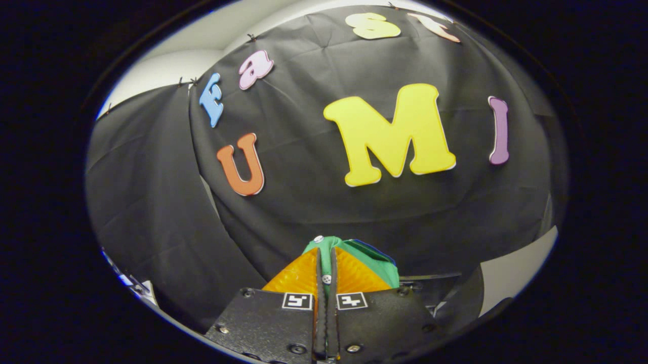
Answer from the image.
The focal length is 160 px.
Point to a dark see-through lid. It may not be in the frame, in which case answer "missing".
missing
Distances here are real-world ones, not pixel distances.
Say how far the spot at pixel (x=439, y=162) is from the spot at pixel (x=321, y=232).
53.1 centimetres.
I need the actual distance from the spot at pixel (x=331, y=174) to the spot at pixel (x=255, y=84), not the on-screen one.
55.4 centimetres.
